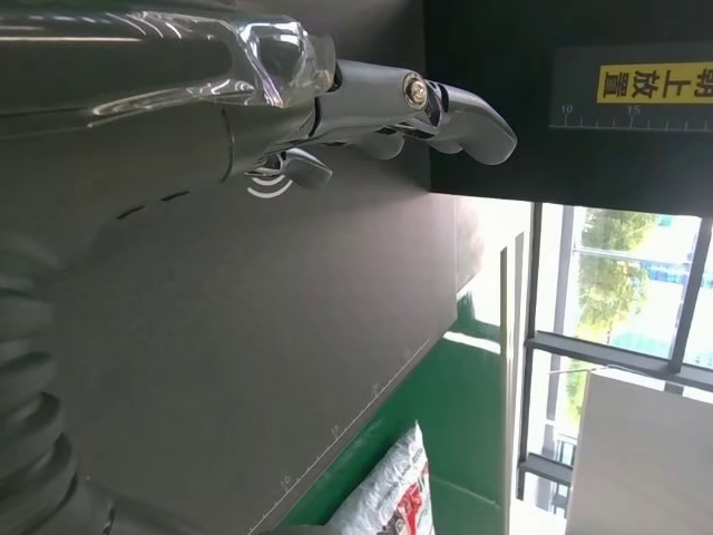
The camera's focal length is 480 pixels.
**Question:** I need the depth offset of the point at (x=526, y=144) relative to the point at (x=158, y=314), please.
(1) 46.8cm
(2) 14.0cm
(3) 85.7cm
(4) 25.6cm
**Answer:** (2)

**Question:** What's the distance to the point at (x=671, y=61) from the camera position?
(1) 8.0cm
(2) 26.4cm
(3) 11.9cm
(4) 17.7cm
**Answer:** (2)

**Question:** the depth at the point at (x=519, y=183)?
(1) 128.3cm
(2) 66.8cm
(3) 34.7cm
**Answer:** (3)

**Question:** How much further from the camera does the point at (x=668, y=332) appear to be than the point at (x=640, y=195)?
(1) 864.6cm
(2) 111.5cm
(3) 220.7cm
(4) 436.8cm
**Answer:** (3)

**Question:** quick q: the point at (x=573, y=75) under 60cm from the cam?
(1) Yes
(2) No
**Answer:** (1)

